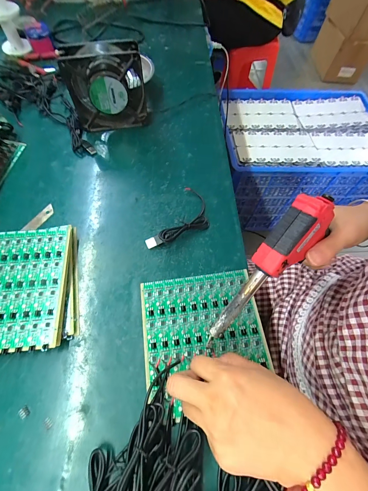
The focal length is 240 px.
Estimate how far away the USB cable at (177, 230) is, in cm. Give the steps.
Endpoints: (194, 190), (148, 249)
True span ~ 10.9 cm
Span in the image = sqrt((194 - 148)**2 + (249 - 190)**2) = 75 px
Distance = focal length * true span / span in the image = 240 * 10.9 / 75 = 34.9 cm
